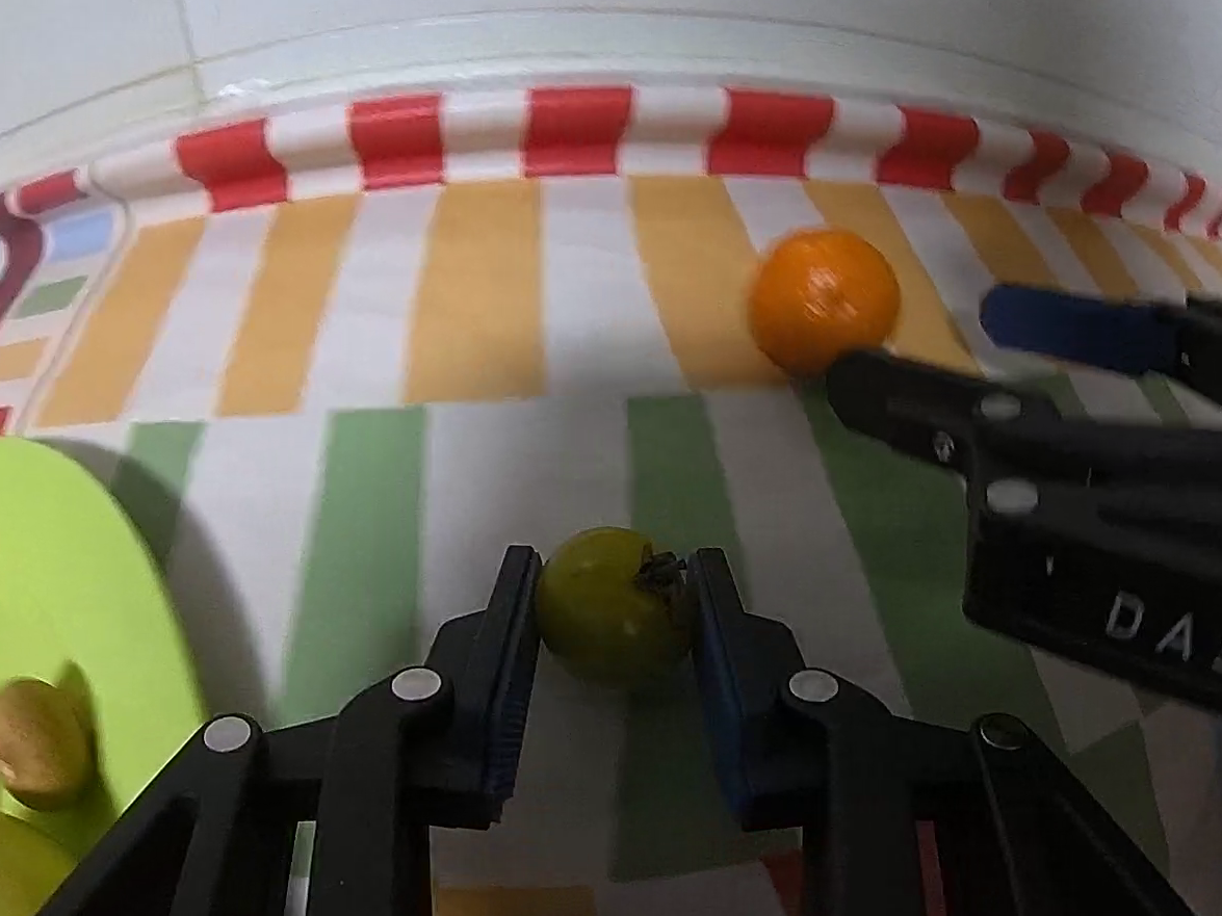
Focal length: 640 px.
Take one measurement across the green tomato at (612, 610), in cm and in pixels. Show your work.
Real size ≈ 2.8 cm
Edges: (588, 529), (635, 686)
Size in the image = √((635 − 588)² + (686 − 529)²) = 164 px
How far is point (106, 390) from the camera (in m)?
0.160
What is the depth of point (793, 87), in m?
0.215
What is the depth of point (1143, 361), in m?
0.118
